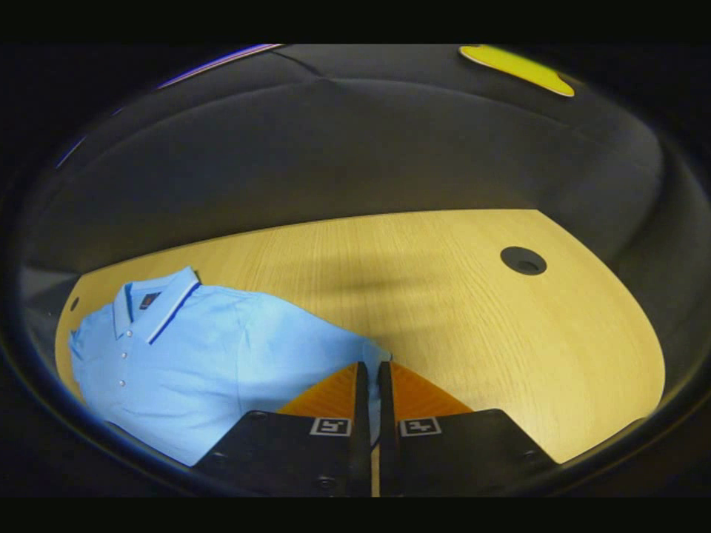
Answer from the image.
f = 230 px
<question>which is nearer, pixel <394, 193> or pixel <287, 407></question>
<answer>Pretty sure it's pixel <287, 407>.</answer>
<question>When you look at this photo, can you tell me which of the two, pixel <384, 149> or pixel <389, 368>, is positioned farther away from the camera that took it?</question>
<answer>Pixel <384, 149> lies farther out.</answer>
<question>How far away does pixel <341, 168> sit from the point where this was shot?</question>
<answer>It's 0.261 m away.</answer>
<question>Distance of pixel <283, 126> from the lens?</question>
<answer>About 0.196 m from the camera.</answer>
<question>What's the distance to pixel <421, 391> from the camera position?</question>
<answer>About 0.094 m from the camera.</answer>
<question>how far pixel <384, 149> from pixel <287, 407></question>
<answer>Looks like 0.298 m.</answer>
